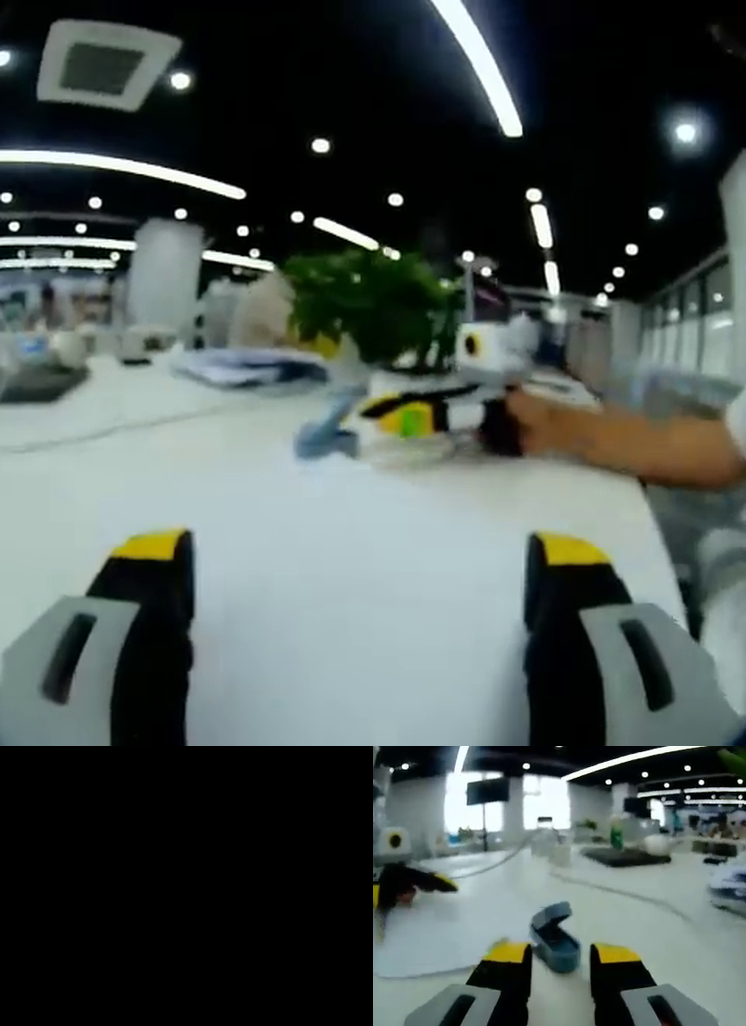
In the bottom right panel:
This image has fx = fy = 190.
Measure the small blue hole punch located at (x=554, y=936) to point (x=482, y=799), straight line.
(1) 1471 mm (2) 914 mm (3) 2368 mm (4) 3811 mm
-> (3)
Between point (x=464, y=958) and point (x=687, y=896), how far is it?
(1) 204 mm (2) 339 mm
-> (2)
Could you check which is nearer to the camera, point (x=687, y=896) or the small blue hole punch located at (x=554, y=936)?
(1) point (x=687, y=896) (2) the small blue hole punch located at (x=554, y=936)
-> (2)
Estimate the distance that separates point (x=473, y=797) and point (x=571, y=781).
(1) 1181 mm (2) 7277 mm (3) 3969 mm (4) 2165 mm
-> (3)
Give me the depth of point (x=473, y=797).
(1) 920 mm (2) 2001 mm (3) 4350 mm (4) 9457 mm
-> (2)
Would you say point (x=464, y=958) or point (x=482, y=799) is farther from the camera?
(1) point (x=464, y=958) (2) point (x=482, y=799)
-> (2)
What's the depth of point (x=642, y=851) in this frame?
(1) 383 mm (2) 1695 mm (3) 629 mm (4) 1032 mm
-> (3)
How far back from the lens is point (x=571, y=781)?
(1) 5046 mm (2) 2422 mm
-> (1)
